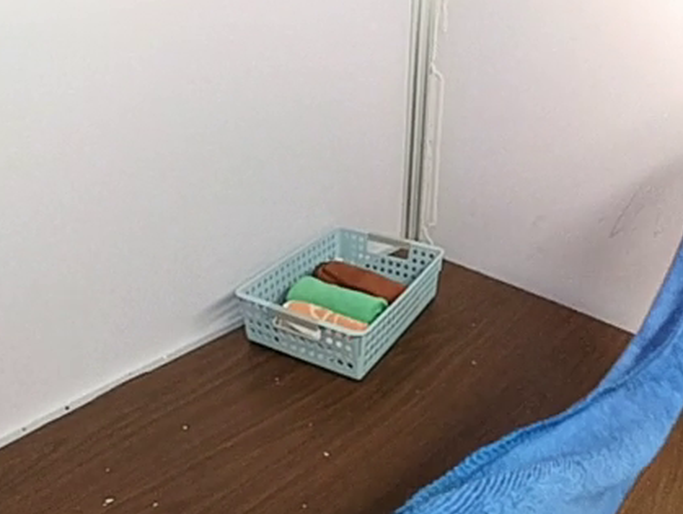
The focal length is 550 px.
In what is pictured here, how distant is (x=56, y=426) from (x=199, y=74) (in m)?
0.493

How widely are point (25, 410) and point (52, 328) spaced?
119 mm

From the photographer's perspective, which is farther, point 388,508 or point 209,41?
point 209,41

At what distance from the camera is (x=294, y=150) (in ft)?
2.803

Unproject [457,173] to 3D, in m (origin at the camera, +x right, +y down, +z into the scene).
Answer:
(0.221, -0.161, 1.032)

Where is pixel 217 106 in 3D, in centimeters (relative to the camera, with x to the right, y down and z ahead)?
(-17.2, -20.8, 73.0)

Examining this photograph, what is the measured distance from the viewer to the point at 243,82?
29.46 inches

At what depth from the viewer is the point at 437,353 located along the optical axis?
0.766 meters

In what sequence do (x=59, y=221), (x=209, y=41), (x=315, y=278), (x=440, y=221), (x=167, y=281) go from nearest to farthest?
(x=59, y=221) → (x=209, y=41) → (x=167, y=281) → (x=315, y=278) → (x=440, y=221)

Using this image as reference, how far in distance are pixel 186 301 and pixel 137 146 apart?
24.1 centimetres

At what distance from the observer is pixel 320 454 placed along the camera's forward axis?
1.939ft

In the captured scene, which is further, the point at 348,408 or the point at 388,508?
the point at 348,408

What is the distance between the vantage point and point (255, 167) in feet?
2.651

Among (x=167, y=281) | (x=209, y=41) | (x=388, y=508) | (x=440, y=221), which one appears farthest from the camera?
(x=440, y=221)

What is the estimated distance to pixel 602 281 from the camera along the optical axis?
2.862 ft

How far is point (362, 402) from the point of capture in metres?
0.673

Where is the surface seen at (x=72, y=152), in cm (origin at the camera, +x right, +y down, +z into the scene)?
(-32.3, -12.9, 60.2)

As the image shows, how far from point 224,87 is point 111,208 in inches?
8.81

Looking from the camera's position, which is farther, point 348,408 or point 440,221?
point 440,221

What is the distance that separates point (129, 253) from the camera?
69.7 centimetres

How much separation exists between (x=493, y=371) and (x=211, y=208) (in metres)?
0.459

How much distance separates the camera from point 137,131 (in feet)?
2.155

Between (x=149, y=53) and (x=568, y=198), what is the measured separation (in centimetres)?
68.9
